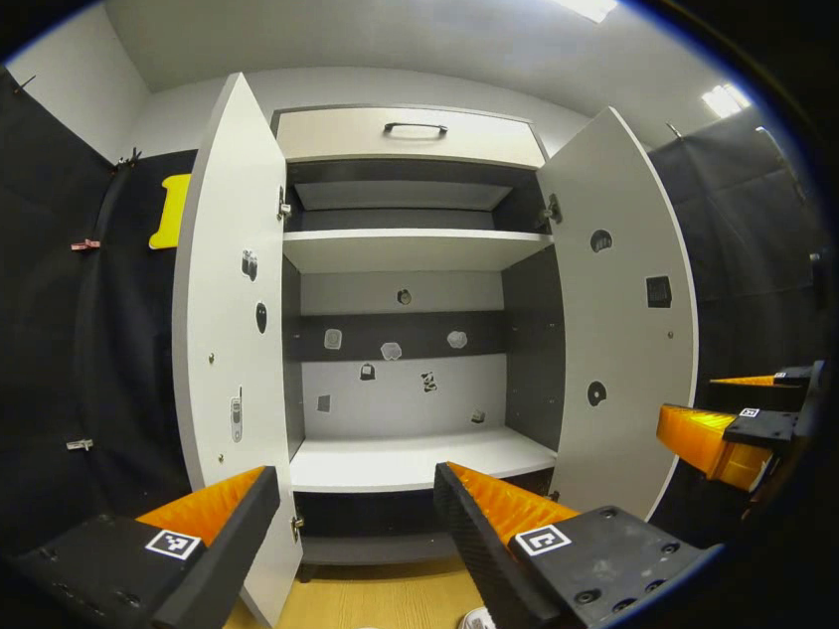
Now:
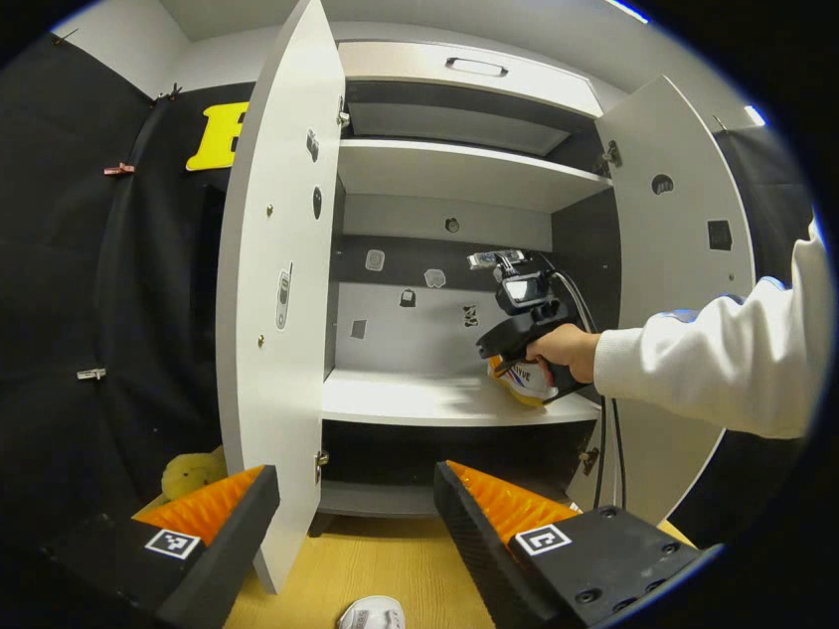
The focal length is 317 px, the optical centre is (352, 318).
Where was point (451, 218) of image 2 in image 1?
[403, 290]
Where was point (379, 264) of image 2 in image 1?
[337, 343]
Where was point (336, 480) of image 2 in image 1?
[317, 536]
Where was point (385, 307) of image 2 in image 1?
[346, 382]
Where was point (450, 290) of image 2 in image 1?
[407, 360]
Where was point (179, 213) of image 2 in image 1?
[146, 293]
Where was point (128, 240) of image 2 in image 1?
[101, 318]
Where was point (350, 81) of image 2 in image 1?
[291, 164]
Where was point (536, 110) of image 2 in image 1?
[475, 171]
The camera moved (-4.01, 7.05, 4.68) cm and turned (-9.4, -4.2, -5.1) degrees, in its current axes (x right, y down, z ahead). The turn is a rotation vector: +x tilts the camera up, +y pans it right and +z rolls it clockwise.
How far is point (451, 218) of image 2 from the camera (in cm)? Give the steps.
Same point in image 1: (403, 290)
Lens distortion: too large to triangulate
Depth: about 65.9 cm
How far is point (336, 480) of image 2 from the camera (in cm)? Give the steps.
Same point in image 1: (317, 536)
Lens distortion: too large to triangulate
Depth: about 50.5 cm
